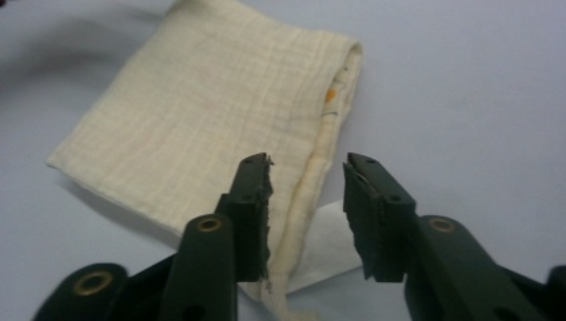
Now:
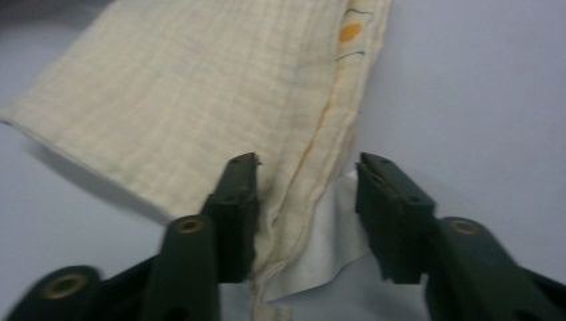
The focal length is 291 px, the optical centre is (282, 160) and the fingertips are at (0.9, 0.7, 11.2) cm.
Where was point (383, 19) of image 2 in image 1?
[353, 88]
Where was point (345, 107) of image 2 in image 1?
[323, 158]
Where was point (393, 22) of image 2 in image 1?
[361, 86]
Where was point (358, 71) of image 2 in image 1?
[332, 128]
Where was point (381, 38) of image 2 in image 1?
[350, 102]
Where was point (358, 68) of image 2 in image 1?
[332, 126]
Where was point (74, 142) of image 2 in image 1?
[110, 186]
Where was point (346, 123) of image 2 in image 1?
[325, 170]
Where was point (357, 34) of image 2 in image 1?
[332, 97]
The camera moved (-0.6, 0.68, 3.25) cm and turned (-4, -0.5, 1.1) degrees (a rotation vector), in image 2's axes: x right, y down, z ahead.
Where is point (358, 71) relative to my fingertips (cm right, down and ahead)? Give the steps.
Match in image 1: (332, 128)
Lens distortion: small
Corrected for the turn = (332, 128) rotated by (4, 0.5, -1.1) degrees = (334, 106)
Parallax in y = 106 − 71 = 35 px
Pixels from centre = 106 − 160 = -54 px
Depth = (focal length × move down − pixels from centre × move ahead) ÷ parallax = (291 × 0.68 − (-54) × 3.25) ÷ 35 = (197.88 − (-175.5)) ÷ 35 = 373.38 ÷ 35 = 10.7 cm
Right of the camera = (x − centre x) × depth ÷ focal length = (358 − 282) × 10.7 ÷ 291 = 2.8 cm
Down from the camera = (y − centre y) × depth ÷ focal length = (71 − 160) × 10.7 ÷ 291 = -3.3 cm
Offset = (right, down, depth) − fingertips = (2.8, -3.3, 10.7) − (0.9, 0.7, 11.2) = (1.9, -4.0, -0.5) cm
Between the fingers? no
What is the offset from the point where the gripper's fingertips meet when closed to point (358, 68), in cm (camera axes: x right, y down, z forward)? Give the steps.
Match in image 1: (332, 126)
Lens distortion: small
Corrected for the turn = (332, 126) rotated by (4, 0.5, -1.1) degrees = (334, 104)
Parallax in y = 104 − 68 = 36 px
Pixels from centre = 104 − 160 = -56 px
Depth = (focal length × move down − pixels from centre × move ahead) ÷ parallax = (291 × 0.68 − (-56) × 3.25) ÷ 36 = (197.88 − (-182)) ÷ 36 = 379.88 ÷ 36 = 10.6 cm
Right of the camera = (x − centre x) × depth ÷ focal length = (358 − 282) × 10.6 ÷ 291 = 2.8 cm
Down from the camera = (y − centre y) × depth ÷ focal length = (68 − 160) × 10.6 ÷ 291 = -3.4 cm
Offset = (right, down, depth) − fingertips = (2.8, -3.4, 10.6) − (0.9, 0.7, 11.2) = (1.9, -4.1, -0.6) cm
Between the fingers? no
